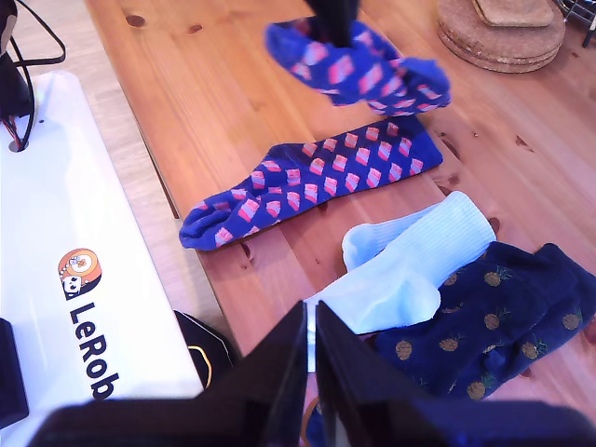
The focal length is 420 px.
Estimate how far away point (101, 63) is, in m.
1.65
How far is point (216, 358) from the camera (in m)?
1.00
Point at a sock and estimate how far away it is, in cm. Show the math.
Location: (296, 177)
Edges: (184, 219), (425, 130)
Size in the image = √((425 − 184)² + (219 − 130)²) = 257 px
Physical size ≈ 29.4 cm
Distance = focal length × physical size ÷ size in the image = 420 × 29.4 ÷ 257 = 48.0 cm
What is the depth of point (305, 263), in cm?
42.2
